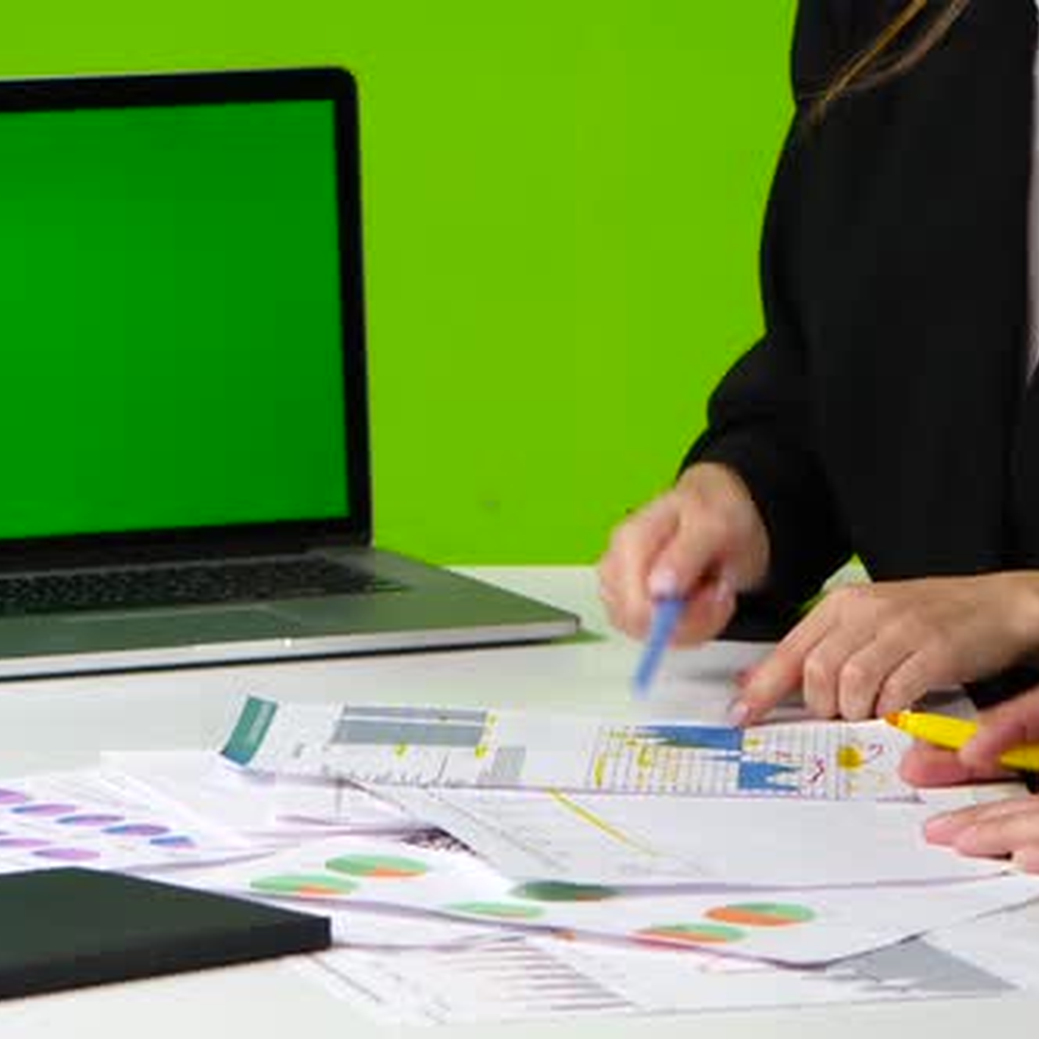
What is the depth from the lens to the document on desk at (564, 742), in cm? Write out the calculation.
Opposite edges: (225, 737), (900, 768)
Physical size parallel to the image plane ~ 29.6 cm
Apparent size = sqrt((900 - 225)**2 + (768 - 737)**2) = 676 px
Focal length ~ 5440 px
Depth = focal length * physical size / apparent size = 5440 * 29.6 / 676 = 238.2 cm
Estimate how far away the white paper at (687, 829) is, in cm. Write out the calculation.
Opposite edges: (372, 786), (1001, 869)
Physical size parallel to the image plane ~ 26.4 cm
Apparent size = sqrt((1001 - 372)**2 + (869 - 786)**2) = 634 px
Depth = focal length * physical size / apparent size = 5440 * 26.4 / 634 = 226.5 cm
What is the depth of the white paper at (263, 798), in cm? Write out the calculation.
Opposite edges: (101, 757), (419, 833)
Physical size parallel to the image plane ~ 13.9 cm
Apparent size = sqrt((419 - 101)**2 + (833 - 757)**2) = 327 px
Depth = focal length * physical size / apparent size = 5440 * 13.9 / 327 = 231.2 cm
